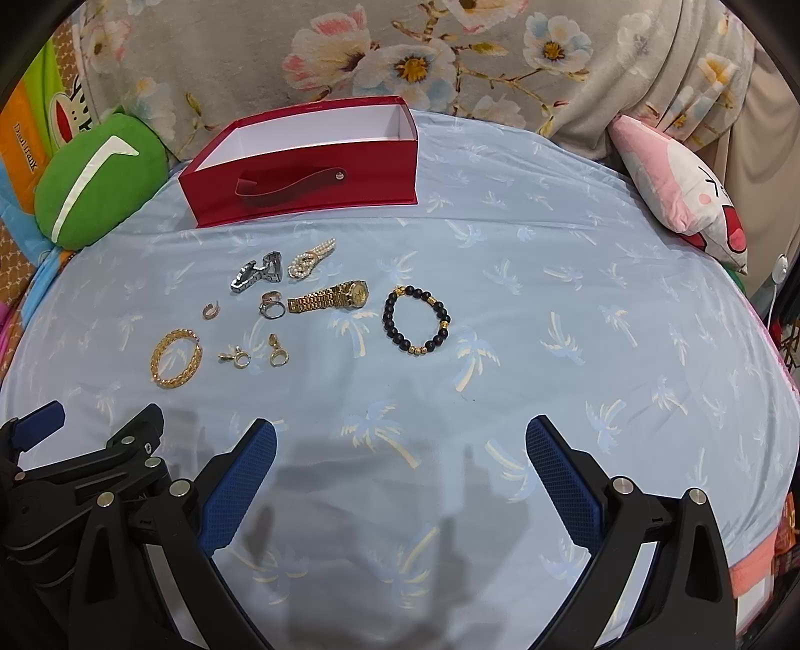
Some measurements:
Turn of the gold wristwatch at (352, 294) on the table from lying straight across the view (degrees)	3°
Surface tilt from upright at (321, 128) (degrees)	5°
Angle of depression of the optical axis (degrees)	50°
